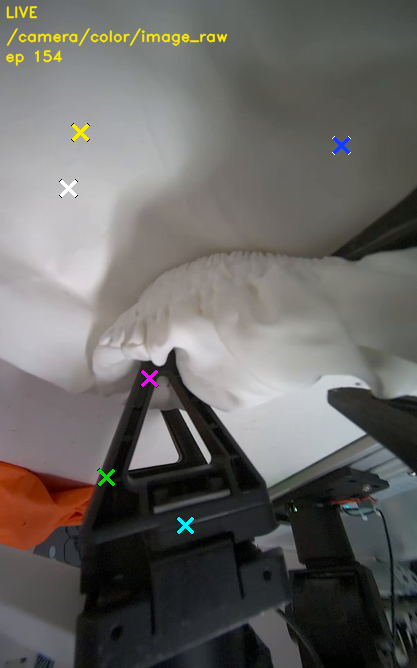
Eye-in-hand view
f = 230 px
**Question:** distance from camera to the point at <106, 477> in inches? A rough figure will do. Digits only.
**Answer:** 4

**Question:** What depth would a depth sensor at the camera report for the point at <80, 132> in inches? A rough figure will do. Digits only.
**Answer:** 3

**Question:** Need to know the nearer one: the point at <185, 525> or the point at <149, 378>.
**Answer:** point at <185, 525>

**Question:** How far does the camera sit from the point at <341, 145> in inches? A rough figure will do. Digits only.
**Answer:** 4

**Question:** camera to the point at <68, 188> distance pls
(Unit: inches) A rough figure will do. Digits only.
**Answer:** 4

